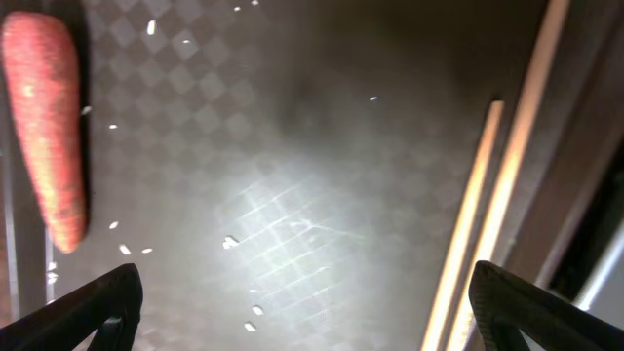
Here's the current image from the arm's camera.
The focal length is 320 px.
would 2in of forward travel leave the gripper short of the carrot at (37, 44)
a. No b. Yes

b

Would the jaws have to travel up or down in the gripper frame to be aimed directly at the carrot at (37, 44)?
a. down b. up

b

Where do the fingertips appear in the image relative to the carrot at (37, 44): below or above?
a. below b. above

a

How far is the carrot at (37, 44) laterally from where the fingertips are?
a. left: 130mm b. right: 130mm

a

